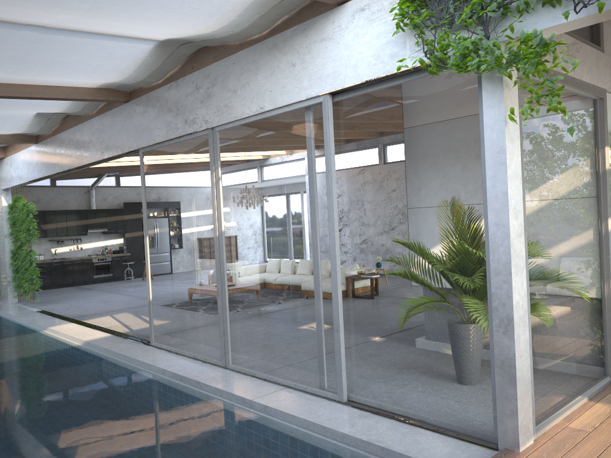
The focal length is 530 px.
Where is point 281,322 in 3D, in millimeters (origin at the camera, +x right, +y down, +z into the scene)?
(-240, 928, 5261)

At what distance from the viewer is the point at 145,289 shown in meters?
14.1

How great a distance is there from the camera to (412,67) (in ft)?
12.9

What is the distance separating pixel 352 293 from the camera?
4.65 meters

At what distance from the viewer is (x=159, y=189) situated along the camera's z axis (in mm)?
6960

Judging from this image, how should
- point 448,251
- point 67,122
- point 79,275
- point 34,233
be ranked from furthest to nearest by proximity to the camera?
point 79,275 > point 34,233 > point 67,122 > point 448,251

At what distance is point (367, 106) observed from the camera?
442 cm

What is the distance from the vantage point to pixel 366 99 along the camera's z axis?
4.43 m

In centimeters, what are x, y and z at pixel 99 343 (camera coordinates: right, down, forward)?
(-298, 166, 766)

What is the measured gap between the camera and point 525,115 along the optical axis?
3.24 metres

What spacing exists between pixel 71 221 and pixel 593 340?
1491 centimetres

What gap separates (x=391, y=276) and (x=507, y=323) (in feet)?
3.49

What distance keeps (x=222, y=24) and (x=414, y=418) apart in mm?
3859

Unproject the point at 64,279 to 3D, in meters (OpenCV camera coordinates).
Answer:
(-7.08, 1.50, 15.56)

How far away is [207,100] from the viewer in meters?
6.00

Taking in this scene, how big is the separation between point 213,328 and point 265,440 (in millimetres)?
2232

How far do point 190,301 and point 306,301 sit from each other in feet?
6.96

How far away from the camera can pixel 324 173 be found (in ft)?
15.5

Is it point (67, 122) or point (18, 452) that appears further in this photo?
point (67, 122)

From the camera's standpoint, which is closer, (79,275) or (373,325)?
(373,325)

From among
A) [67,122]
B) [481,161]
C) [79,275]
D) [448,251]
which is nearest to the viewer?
[481,161]

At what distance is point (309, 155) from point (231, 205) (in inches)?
52.4

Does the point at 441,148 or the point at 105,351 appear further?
the point at 105,351
